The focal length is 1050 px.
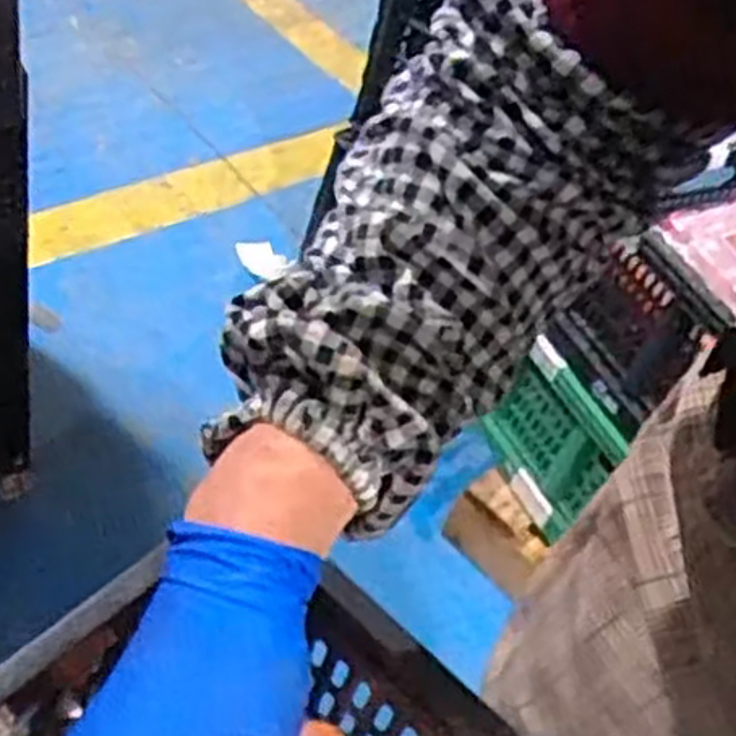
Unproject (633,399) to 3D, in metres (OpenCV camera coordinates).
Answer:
(0.288, 0.036, 1.259)

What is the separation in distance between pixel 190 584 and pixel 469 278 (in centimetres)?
14.3

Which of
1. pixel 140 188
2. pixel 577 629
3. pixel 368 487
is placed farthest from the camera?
pixel 140 188

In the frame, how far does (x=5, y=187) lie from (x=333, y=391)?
2.578 ft

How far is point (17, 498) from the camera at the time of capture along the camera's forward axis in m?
1.33

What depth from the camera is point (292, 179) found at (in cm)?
186.6

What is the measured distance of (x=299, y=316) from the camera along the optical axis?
0.35 metres

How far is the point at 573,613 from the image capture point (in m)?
0.62

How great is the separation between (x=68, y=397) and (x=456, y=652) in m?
0.61

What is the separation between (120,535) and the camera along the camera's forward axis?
4.561ft

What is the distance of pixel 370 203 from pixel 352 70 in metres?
1.79

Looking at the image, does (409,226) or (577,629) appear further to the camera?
(577,629)

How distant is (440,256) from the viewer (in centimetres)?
37.8

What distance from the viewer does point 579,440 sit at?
1295 mm

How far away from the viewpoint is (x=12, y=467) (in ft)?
4.38

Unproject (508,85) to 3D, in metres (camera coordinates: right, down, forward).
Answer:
(0.046, -0.098, 0.380)

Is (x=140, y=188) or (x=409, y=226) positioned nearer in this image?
(x=409, y=226)

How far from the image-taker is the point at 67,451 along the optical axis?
4.520 ft

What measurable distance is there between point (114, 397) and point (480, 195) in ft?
3.80

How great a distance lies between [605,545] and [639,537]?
24mm

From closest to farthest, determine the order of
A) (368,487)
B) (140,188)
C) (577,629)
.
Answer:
(368,487) < (577,629) < (140,188)

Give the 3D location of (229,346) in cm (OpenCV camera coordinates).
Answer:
(-5.1, -0.8, 37.8)
